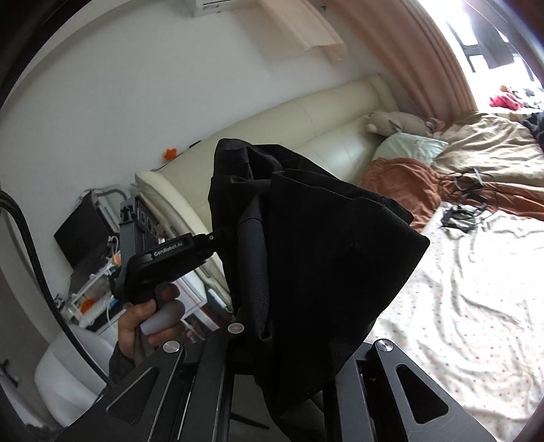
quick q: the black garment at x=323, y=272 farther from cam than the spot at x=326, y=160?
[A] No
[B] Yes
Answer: A
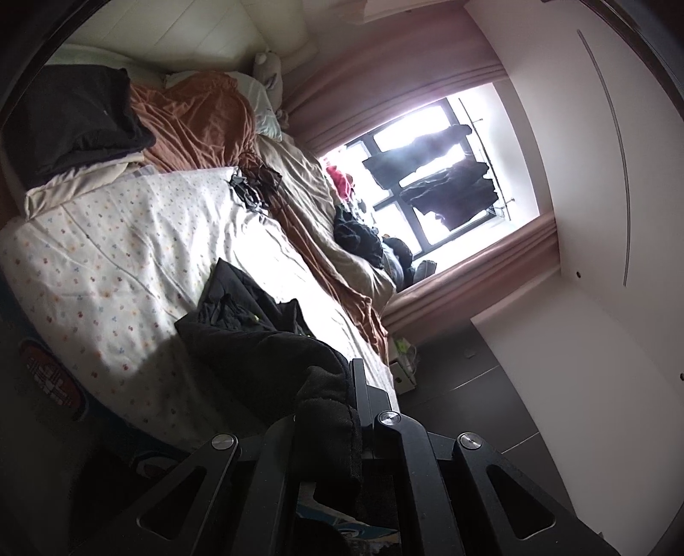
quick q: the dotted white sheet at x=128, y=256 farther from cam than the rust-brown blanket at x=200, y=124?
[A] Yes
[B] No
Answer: B
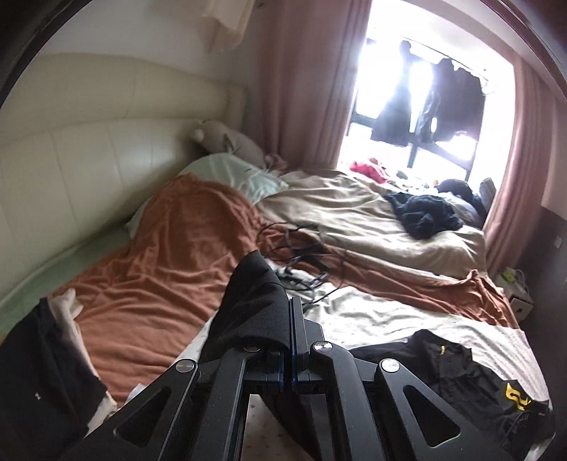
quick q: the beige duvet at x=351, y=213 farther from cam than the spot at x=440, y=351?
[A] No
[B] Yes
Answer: B
